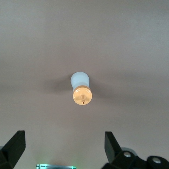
Give the lateral move that would center the gripper on the sauce bottle located at <80, 89>. Use a full sentence.
The horizontal offset in the image from the tool tip to the sauce bottle located at <80, 89> is 2.8 centimeters to the right.
Is the sauce bottle located at <80, 89> still farther away than 30 centimeters along the line the tool tip is pointing? True or false?
False
